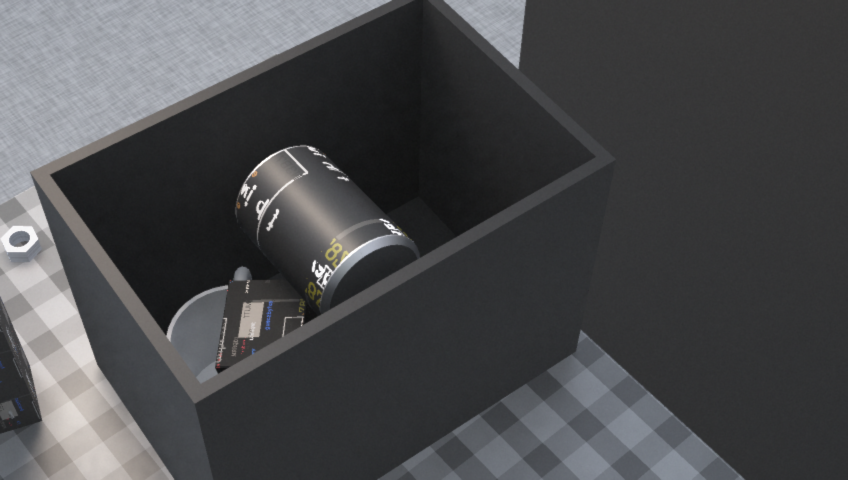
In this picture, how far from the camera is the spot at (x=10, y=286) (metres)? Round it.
0.99 m.
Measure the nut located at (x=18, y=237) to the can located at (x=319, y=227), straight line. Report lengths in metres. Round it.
0.36 m.
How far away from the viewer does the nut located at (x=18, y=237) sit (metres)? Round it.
1.01 m.
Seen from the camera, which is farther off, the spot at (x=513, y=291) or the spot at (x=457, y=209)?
The spot at (x=457, y=209).
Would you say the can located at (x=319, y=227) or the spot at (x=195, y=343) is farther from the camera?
The spot at (x=195, y=343).
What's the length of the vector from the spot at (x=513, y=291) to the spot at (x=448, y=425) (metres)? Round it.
0.14 m.
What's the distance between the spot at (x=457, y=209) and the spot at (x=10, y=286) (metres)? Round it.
0.35 m.
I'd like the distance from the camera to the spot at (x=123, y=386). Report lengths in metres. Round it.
0.88 m.
